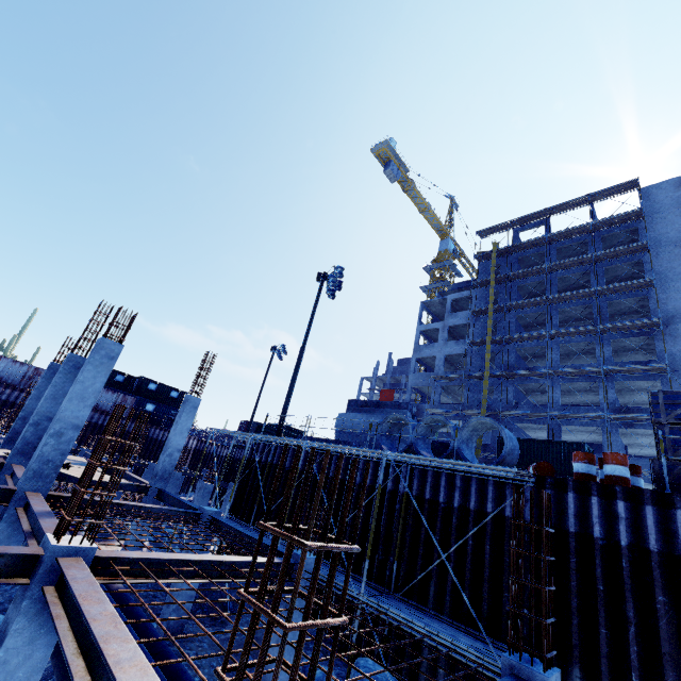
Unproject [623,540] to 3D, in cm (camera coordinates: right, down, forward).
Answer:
(645, 456, 778)

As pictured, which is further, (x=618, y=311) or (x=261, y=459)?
(x=618, y=311)

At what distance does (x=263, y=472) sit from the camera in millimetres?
17359

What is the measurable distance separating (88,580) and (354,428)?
1508cm

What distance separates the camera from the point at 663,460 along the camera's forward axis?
8.09 metres

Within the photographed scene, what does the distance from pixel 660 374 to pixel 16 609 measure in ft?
123

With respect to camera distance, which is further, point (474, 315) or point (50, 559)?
point (474, 315)

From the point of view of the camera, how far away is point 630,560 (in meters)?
7.59

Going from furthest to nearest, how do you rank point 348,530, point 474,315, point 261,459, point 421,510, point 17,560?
point 474,315
point 261,459
point 348,530
point 421,510
point 17,560

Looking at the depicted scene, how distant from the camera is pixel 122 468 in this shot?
5.59 m

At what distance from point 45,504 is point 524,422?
34720 millimetres

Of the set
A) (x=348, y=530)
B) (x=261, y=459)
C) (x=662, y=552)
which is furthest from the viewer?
(x=261, y=459)

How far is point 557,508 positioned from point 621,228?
37305 mm

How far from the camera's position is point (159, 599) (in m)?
12.8

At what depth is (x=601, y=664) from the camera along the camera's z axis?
23.6 ft

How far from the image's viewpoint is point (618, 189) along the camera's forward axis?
3519cm

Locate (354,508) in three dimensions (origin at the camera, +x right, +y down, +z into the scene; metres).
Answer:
(0.54, 6.31, 12.82)

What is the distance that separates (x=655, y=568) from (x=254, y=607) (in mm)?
9524

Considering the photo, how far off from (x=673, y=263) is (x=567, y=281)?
8579 millimetres

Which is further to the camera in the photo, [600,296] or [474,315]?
[474,315]

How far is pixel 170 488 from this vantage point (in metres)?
24.4

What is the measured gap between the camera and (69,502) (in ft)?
17.8

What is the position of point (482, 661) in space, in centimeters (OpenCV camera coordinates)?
(301, 681, 722)
